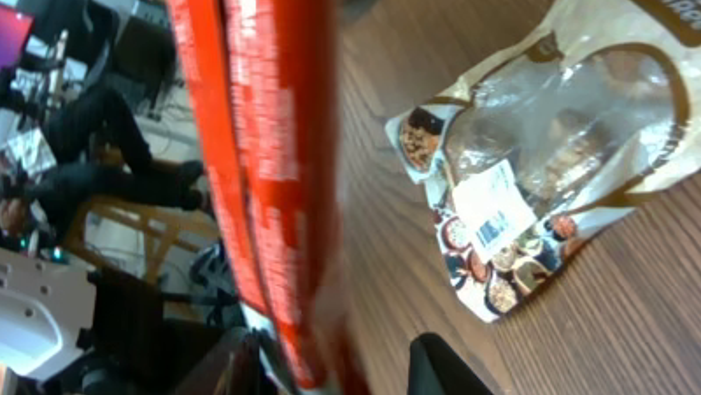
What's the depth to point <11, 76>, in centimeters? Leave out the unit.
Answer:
254.3
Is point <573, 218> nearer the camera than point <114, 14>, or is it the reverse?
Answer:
point <573, 218>
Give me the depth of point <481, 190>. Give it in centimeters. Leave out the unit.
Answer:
31.7
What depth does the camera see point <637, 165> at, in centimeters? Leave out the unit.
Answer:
27.1
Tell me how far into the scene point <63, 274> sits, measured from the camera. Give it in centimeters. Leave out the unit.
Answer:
39.4
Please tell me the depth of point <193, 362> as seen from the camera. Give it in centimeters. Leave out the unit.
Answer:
45.2
